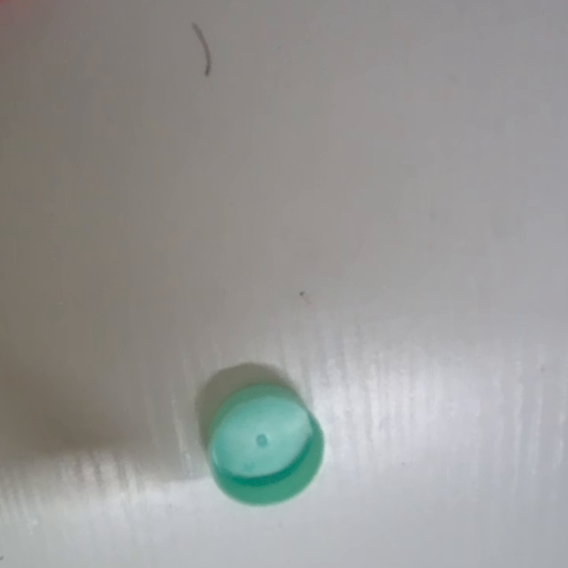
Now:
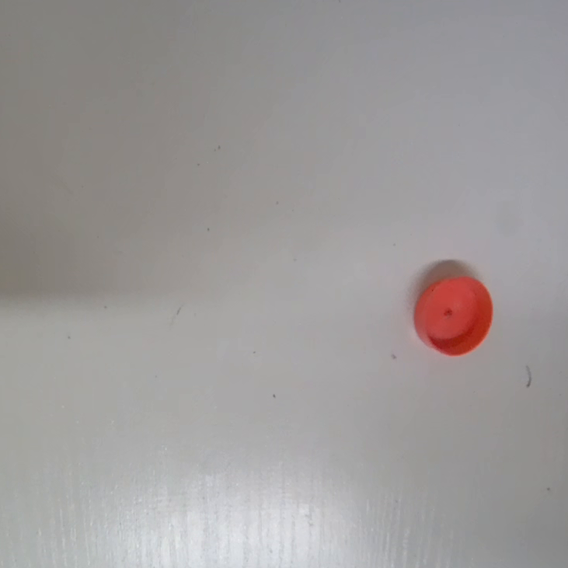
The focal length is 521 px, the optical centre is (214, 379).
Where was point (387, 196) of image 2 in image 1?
out of view
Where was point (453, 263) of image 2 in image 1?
out of view
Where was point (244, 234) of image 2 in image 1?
out of view
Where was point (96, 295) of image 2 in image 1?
out of view
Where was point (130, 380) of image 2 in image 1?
out of view
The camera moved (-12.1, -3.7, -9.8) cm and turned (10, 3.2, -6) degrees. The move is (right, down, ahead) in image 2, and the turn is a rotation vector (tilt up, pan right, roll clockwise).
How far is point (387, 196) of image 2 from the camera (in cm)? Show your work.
In image 1: out of view, so can't triangulate
Depth ~ 17.9 cm
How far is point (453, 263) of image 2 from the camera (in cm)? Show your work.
In image 1: out of view, so can't triangulate
Depth ~ 18.7 cm
